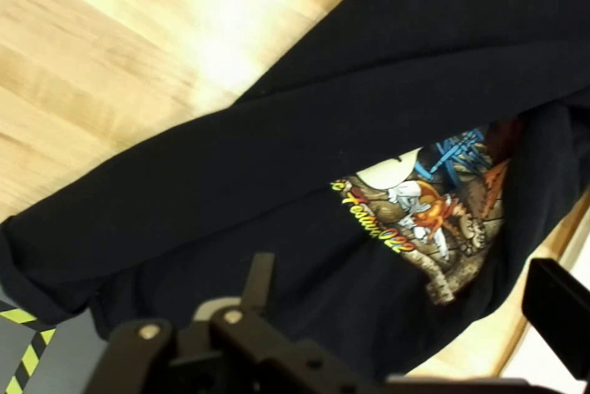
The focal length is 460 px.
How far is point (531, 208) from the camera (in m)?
0.311
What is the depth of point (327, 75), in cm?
30.2
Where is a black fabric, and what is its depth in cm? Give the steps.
Position in the image: (406, 72)
Edges: (288, 53), (464, 327)
Apparent span = √((464 - 288)² + (327 - 53)²) = 326 px
Actual span ≈ 22.9 cm
Distance from the camera = focal length × actual span / apparent span = 460 × 22.9 / 326 = 32.3 cm
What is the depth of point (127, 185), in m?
0.307
